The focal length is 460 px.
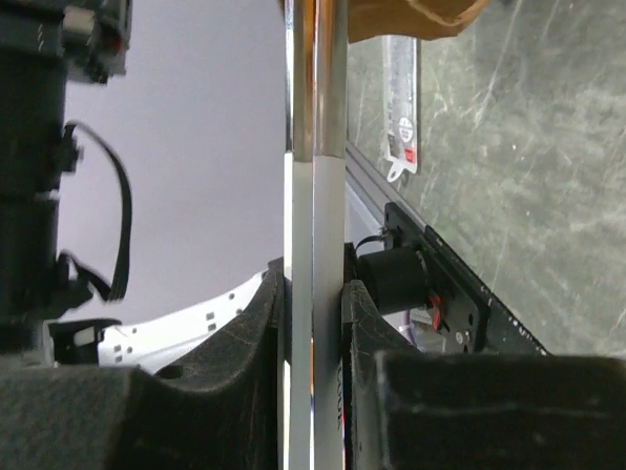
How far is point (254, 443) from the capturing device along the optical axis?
0.065 metres

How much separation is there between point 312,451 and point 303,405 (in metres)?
0.015

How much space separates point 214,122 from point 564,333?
49.3 centimetres

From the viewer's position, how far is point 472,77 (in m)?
0.326

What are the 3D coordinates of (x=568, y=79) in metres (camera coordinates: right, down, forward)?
(0.139, -0.085, 0.237)

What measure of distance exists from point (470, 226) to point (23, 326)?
306mm

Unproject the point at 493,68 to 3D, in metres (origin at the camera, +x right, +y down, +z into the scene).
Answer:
(0.122, -0.113, 0.300)

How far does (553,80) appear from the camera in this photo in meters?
0.249

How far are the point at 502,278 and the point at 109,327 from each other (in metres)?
0.372

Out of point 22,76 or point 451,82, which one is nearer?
point 22,76

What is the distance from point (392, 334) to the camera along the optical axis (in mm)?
95

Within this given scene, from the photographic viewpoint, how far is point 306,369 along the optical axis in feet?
0.409

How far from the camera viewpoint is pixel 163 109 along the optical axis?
591 mm

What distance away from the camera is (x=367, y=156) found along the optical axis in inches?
23.10

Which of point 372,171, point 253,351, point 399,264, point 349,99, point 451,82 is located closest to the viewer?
point 253,351

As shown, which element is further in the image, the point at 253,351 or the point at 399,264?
the point at 399,264

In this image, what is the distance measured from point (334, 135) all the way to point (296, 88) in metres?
0.017

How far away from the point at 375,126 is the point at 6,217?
0.416 metres

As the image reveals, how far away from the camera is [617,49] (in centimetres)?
20.6

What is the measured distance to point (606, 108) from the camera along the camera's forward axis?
0.217m

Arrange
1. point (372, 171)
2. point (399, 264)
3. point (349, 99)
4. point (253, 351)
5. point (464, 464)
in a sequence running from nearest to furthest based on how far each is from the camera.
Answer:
1. point (464, 464)
2. point (253, 351)
3. point (399, 264)
4. point (372, 171)
5. point (349, 99)

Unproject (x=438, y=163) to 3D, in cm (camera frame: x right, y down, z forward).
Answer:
(11.2, -6.4, 40.0)

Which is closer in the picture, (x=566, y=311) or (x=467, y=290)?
(x=566, y=311)
